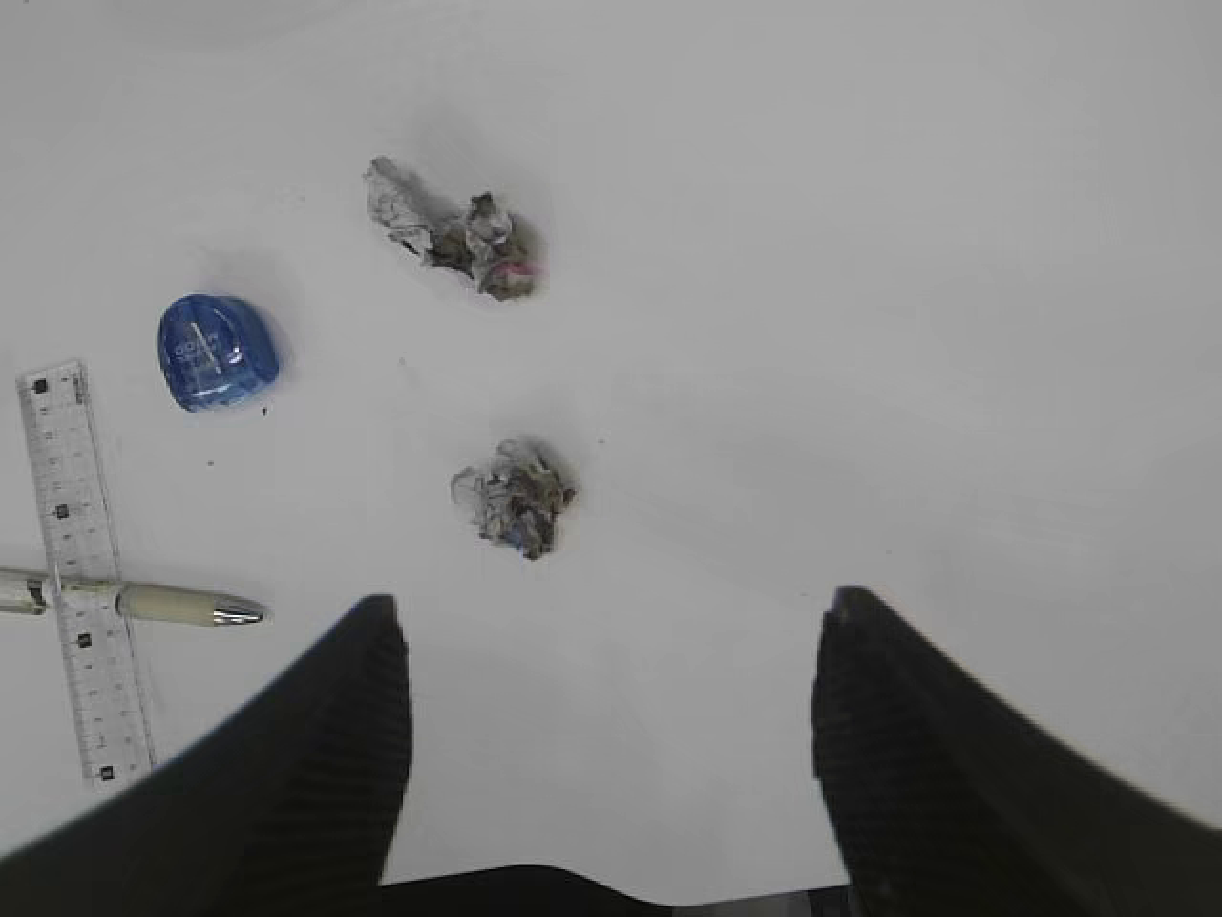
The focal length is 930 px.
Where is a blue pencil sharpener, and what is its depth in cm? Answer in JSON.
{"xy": [214, 342], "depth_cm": 33.8}
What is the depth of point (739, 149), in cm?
32.4
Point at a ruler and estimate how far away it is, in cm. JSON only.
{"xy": [79, 533], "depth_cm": 36.7}
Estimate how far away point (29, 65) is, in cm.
36.2
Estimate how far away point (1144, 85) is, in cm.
30.4
